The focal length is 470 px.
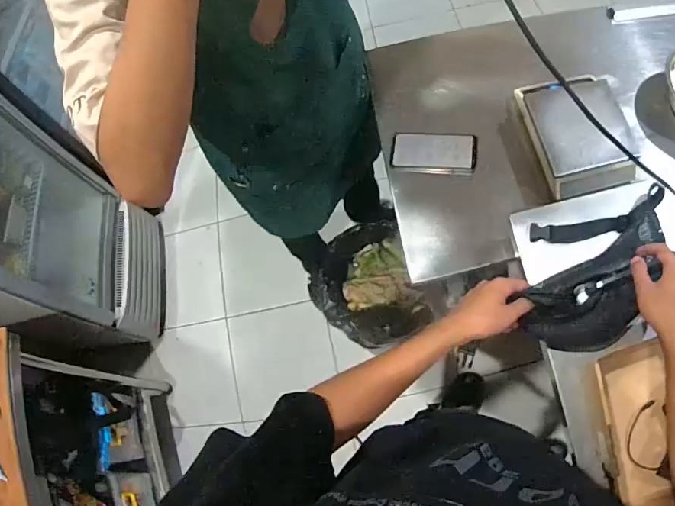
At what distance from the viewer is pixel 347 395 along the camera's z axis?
0.525 metres

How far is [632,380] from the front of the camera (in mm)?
590

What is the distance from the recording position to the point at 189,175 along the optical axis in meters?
1.957

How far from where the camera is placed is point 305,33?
65.3 cm

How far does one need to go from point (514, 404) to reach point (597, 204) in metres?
0.893

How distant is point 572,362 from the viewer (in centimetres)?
62.0

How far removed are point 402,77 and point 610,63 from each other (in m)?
0.484

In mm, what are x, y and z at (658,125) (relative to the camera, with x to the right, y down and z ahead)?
(637, -245, 751)

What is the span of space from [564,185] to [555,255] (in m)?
0.155

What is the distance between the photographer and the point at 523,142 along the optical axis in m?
0.813

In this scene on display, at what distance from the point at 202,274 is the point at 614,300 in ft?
5.266

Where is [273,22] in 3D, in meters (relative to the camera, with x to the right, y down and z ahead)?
(-0.102, -0.310, 0.589)

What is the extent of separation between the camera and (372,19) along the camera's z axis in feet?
6.723

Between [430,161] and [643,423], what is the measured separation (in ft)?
1.992

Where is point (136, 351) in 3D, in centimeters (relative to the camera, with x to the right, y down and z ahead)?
(-80.1, 40.1, 169.1)

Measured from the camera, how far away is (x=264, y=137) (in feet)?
2.566

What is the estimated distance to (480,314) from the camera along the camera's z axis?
56.5 centimetres
